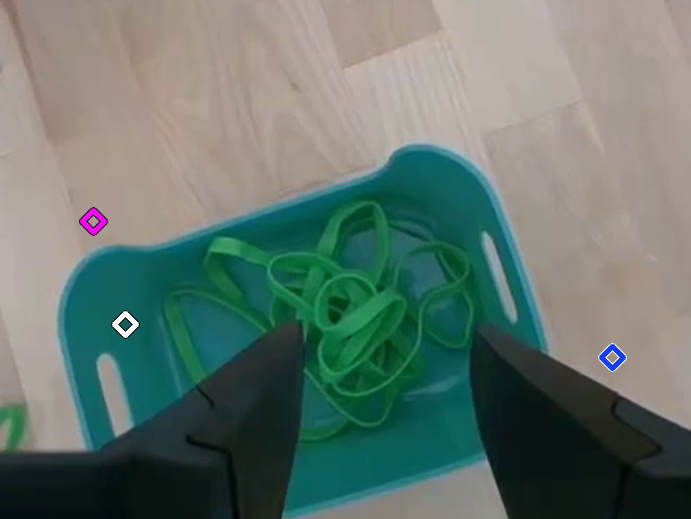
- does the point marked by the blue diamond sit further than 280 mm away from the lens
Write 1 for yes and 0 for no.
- 0
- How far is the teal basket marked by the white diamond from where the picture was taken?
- 212 mm
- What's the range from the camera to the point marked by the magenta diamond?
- 247 mm
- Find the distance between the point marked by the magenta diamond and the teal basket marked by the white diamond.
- 63 mm
